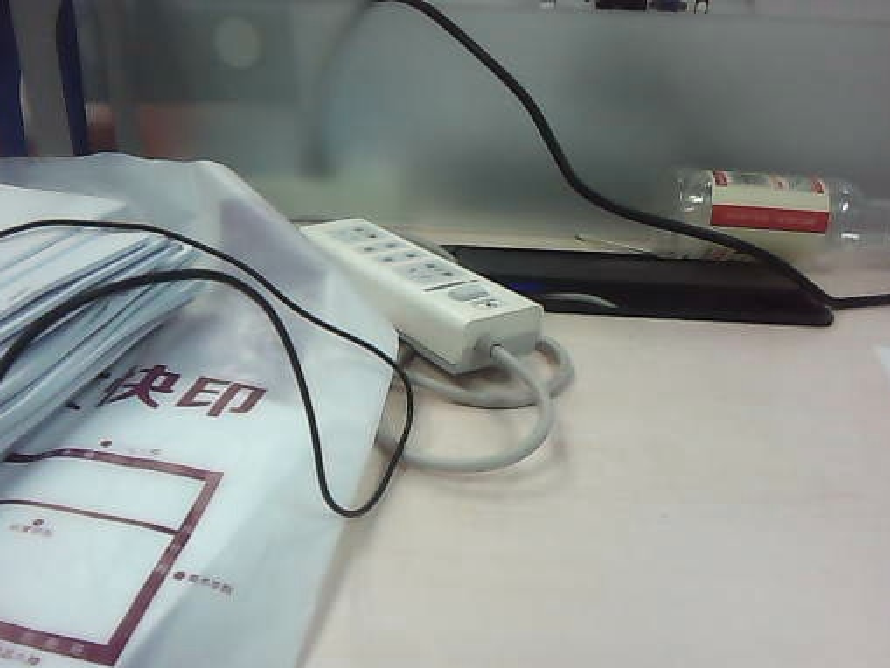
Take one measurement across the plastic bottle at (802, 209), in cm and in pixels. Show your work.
Real size: about 5.8 cm
Opposite edges: (799, 261), (805, 177)
Size in pixels = sqrt((805 - 799)^2 + (261 - 177)^2) = 84 px
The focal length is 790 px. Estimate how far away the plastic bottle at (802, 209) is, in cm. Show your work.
Distance = focal length * real size / size in pixels = 790 * 5.8 / 84 = 54.5 cm
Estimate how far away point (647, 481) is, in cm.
37.1
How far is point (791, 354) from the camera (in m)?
0.481
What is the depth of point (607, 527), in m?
0.343
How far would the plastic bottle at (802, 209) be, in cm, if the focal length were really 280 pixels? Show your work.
Distance = focal length * real size / size in pixels = 280 * 5.8 / 84 = 19.3 cm
